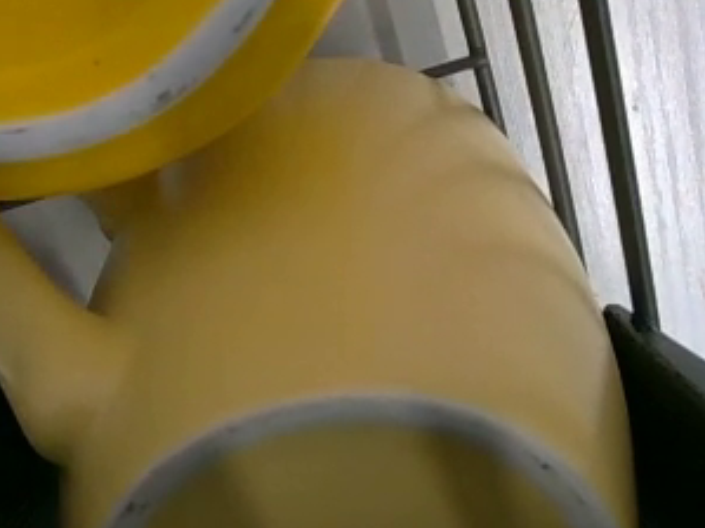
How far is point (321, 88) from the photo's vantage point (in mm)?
125

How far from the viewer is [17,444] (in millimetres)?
114

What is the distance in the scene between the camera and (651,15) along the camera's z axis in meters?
0.196

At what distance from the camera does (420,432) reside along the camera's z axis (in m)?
0.085

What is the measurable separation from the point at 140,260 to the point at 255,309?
0.071ft

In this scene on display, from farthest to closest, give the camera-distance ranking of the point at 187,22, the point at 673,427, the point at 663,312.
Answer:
1. the point at 663,312
2. the point at 673,427
3. the point at 187,22

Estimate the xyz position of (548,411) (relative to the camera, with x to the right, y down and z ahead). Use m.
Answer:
(0.019, 0.014, 0.089)

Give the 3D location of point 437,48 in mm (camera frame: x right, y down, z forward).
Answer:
(18, -46, 195)

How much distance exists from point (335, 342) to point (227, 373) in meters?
0.010

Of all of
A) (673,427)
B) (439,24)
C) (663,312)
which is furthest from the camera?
(663,312)

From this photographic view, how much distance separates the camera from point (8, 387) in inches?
3.96

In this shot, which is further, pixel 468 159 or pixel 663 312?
pixel 663 312

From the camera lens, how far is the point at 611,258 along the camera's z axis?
0.731 ft

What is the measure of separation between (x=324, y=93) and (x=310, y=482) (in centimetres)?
5.6

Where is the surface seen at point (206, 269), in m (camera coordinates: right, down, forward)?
(-0.015, 0.001, 0.096)

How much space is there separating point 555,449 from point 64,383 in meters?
0.050

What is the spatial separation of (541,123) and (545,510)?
0.130 m

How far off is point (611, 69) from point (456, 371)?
13.5 centimetres

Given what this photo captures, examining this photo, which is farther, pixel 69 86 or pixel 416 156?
pixel 416 156

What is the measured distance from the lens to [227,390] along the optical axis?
85 millimetres

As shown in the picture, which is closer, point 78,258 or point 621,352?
point 621,352

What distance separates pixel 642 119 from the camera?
0.679 ft

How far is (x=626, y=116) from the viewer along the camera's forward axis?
0.677ft
